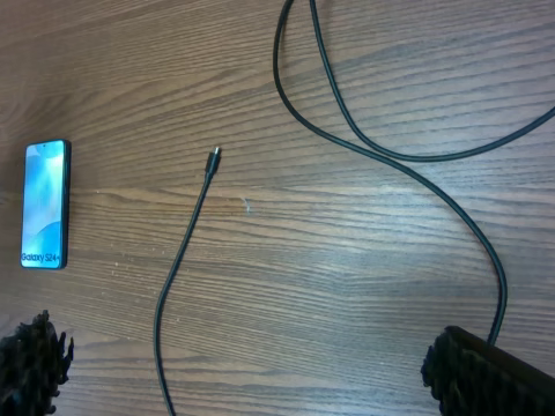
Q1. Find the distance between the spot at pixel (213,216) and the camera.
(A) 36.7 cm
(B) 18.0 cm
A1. A

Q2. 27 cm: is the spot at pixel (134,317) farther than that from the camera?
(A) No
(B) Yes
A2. B

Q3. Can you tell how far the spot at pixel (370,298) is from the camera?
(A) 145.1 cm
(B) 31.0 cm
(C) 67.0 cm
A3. B

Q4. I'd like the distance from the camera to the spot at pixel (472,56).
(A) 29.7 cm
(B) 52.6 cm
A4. A

